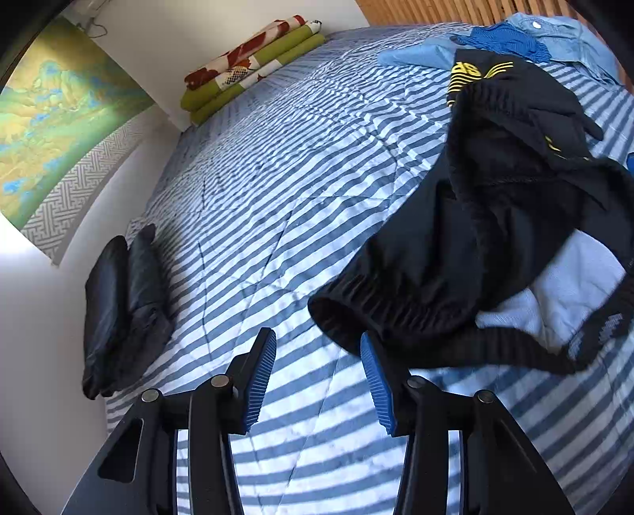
- The point @ (119, 309) and the point @ (456, 254): distance in cm?
- about 35.8 centimetres
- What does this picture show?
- A two-fingered gripper is held over a bed with a blue and white striped cover, with clothes and other fabric items lying on it.
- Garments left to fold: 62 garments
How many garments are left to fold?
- 62 garments
- The point @ (119, 309) vs the point @ (456, 254): how much deeper into the scene is the first in cm?
- about 10.1 centimetres
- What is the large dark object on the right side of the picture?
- A black garment
